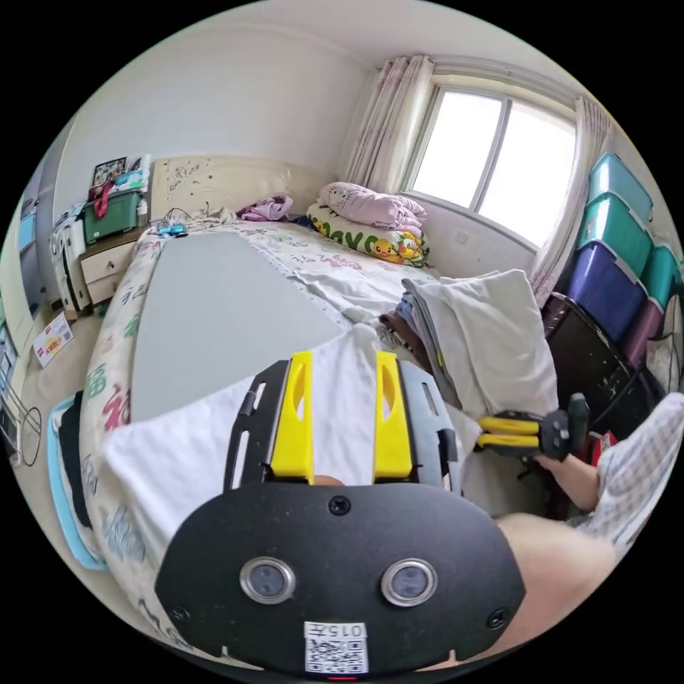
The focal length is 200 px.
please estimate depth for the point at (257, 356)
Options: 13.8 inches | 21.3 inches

13.8 inches

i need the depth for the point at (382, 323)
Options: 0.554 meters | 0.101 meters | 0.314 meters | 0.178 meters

0.554 meters

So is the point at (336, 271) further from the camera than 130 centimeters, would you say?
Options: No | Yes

No

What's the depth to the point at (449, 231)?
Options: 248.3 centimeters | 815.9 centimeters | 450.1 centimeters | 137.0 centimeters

137.0 centimeters

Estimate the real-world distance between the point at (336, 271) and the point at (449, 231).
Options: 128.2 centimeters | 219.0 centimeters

128.2 centimeters

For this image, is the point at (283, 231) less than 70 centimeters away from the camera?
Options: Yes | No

No

